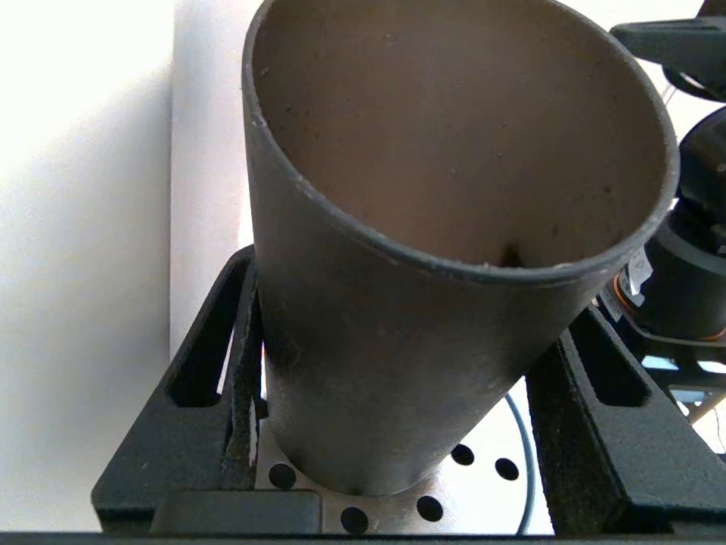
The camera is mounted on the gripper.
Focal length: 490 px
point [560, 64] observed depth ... 13.3 centimetres
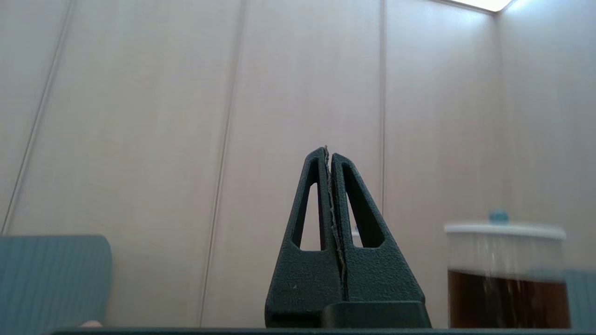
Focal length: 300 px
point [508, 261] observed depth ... 50.6 centimetres
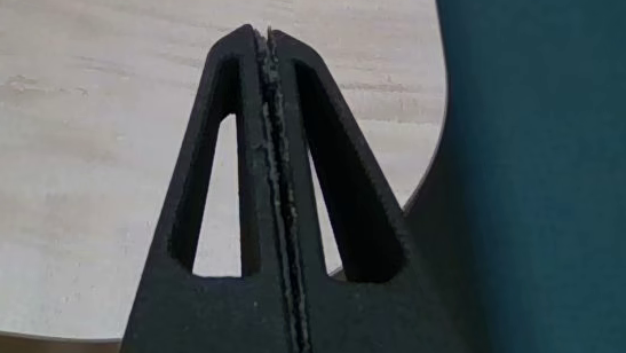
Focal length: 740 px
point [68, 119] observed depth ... 28.1 centimetres
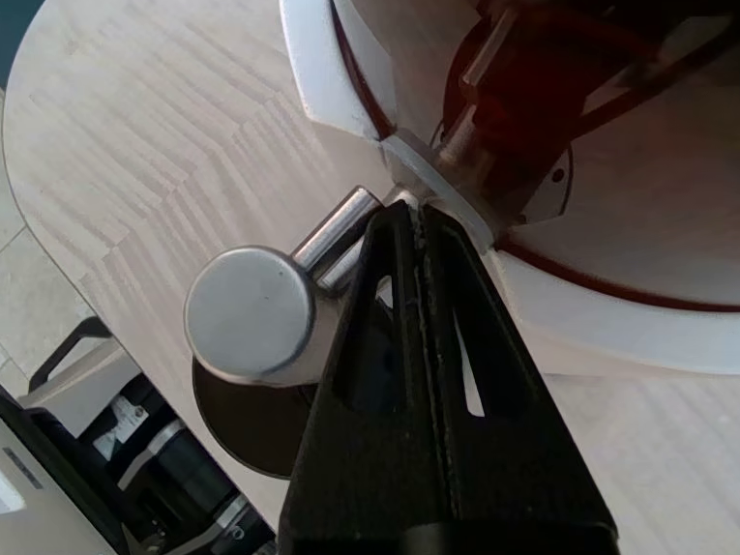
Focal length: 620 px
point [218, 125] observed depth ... 39.3 centimetres
